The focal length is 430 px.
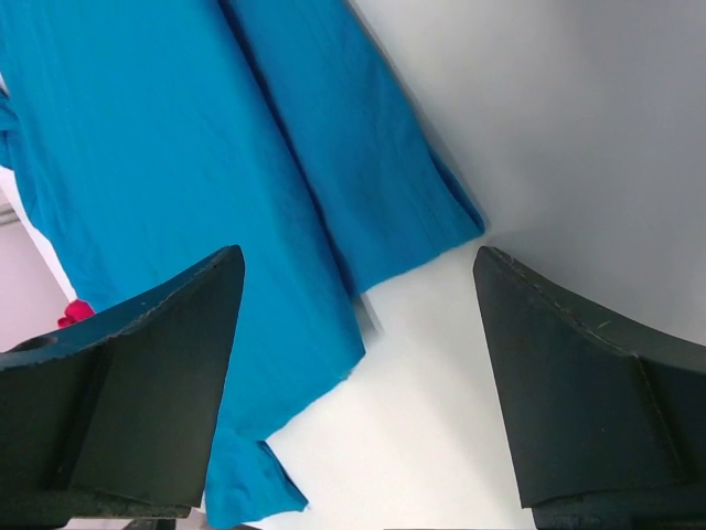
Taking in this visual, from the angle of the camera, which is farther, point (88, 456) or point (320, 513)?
point (320, 513)

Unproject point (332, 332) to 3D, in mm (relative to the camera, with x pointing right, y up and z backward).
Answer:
(-12, -31, -206)

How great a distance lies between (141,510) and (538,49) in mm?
141

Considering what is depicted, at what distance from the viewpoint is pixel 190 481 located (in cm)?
11.0

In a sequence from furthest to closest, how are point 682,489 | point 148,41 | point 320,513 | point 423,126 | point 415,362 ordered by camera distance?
point 320,513 > point 148,41 > point 415,362 > point 423,126 > point 682,489

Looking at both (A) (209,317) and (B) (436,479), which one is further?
(B) (436,479)

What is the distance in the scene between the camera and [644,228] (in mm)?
109

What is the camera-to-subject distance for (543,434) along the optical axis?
0.322 feet

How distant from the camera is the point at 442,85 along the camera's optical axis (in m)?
0.132

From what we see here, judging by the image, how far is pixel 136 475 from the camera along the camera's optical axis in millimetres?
84

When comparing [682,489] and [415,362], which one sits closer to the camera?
[682,489]

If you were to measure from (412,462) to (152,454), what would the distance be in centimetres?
16.4

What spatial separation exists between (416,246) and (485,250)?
3.5 cm

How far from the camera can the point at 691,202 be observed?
0.101 meters

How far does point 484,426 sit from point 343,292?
8.4 centimetres

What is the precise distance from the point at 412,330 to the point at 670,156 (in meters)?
0.115

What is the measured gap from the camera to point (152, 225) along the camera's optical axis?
324 millimetres

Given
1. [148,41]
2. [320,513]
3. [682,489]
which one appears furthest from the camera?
[320,513]

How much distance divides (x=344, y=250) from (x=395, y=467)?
12.8cm

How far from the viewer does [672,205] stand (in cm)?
10.3

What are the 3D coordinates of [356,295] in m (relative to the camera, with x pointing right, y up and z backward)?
(-0.001, -0.013, -0.202)

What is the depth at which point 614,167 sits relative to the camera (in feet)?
0.355

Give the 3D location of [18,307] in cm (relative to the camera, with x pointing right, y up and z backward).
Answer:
(-64.5, -7.5, -80.8)
